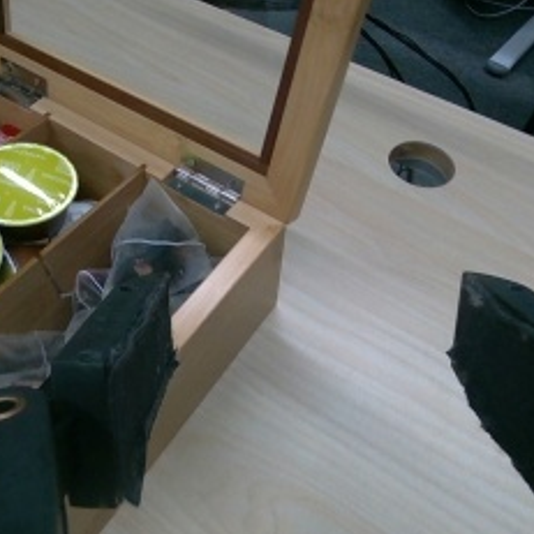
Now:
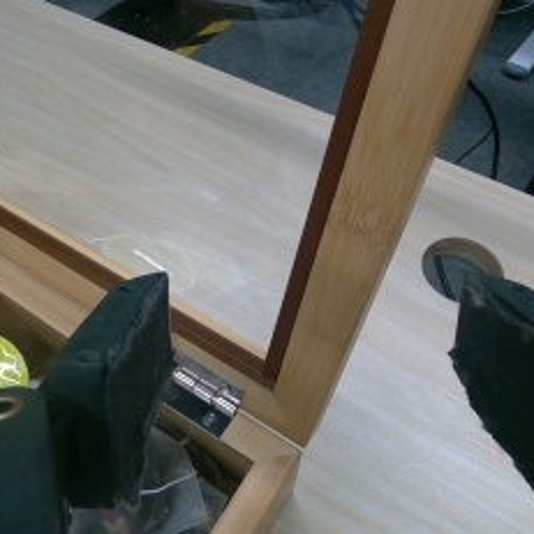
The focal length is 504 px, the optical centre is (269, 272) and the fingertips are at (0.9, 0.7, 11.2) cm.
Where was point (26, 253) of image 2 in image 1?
[77, 92]
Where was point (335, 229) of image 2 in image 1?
[314, 23]
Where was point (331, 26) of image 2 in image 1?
out of view
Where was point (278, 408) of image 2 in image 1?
[269, 189]
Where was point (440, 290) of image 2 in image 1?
[403, 178]
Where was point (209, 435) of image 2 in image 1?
[215, 215]
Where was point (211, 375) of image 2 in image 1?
[220, 172]
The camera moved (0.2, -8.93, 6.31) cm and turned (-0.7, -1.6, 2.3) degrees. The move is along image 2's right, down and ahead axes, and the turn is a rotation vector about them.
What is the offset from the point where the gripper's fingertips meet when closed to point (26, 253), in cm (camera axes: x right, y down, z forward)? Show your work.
In image 1: (77, 92)
Lens distortion: small
With the camera's turn undone = (77, 92) rotated by (0.7, 1.6, -2.3) degrees = (85, 94)
Disparity in y = 94 − 253 = -159 px
Pixels from centre = 94 − 272 = -178 px
Depth = (focal length × move down − pixels from centre × move ahead) ÷ disparity = (504 × (-8.93) − (-178) × 6.31) ÷ (-159) = (-4500.72 − (-1123.18)) ÷ (-159) = -3377.54 ÷ (-159) = 21.2 cm
Right of the camera = (x − centre x) × depth ÷ focal length = (26 − 269) × 21.2 ÷ 504 = -10.2 cm
Down from the camera = (y − centre y) × depth ÷ focal length = (253 − 272) × 21.2 ÷ 504 = -0.8 cm
Offset = (right, down, depth) − fingertips = (-10.2, -0.8, 21.2) − (0.9, 0.7, 11.2) = (-11.1, -1.5, 10.0) cm
Would closing now pinch that exact spot? no
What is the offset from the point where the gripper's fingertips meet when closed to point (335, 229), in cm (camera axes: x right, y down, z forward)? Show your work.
In image 1: (314, 23)
Lens distortion: small
With the camera's turn undone = (314, 23) rotated by (0.7, 1.6, -2.3) degrees = (318, 13)
Disparity in y = 13 − 229 = -216 px
Pixels from centre = 13 − 272 = -259 px
Depth = (focal length × move down − pixels from centre × move ahead) ÷ disparity = (504 × (-8.93) − (-259) × 6.31) ÷ (-216) = (-4500.72 − (-1634.29)) ÷ (-216) = -2866.43 ÷ (-216) = 13.3 cm
Right of the camera = (x − centre x) × depth ÷ focal length = (335 − 269) × 13.3 ÷ 504 = 1.7 cm
Down from the camera = (y − centre y) × depth ÷ focal length = (229 − 272) × 13.3 ÷ 504 = -1.1 cm
Offset = (right, down, depth) − fingertips = (1.7, -1.1, 13.3) − (0.9, 0.7, 11.2) = (0.8, -1.8, 2.1) cm
Would closing now pinch that exact spot? no
